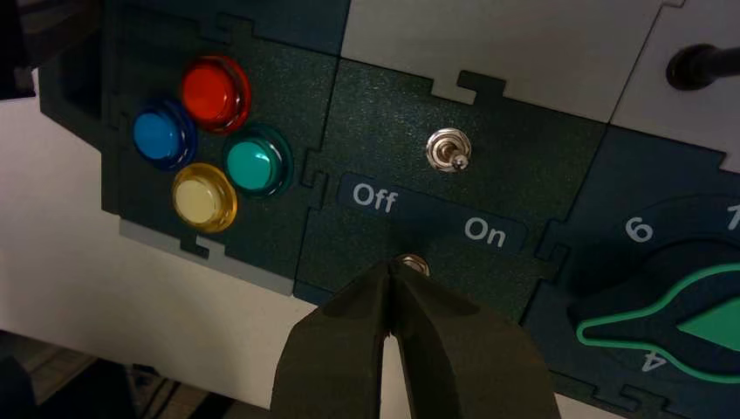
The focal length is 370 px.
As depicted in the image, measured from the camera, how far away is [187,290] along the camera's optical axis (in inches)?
11.60

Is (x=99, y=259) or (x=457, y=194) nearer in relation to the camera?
(x=457, y=194)

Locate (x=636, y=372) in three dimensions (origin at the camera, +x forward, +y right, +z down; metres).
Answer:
(0.146, 0.107, 0.064)

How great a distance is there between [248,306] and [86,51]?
18.9 centimetres

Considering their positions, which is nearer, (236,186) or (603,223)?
(603,223)

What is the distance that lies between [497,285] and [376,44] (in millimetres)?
106

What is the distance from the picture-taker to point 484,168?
14.1 cm

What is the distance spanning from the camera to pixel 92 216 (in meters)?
0.300

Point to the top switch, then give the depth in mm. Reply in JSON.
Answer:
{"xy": [447, 151], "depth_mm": 142}

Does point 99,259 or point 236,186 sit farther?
point 99,259

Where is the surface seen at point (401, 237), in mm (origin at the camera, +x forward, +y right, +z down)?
(156, 14, 11)

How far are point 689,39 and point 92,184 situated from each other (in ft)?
1.196

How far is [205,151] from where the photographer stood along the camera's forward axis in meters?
0.170

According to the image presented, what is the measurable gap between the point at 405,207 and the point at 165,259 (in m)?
0.227

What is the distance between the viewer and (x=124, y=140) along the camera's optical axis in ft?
0.586

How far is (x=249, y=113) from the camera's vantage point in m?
0.160

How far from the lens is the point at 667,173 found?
0.126 metres

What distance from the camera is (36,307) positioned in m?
0.357
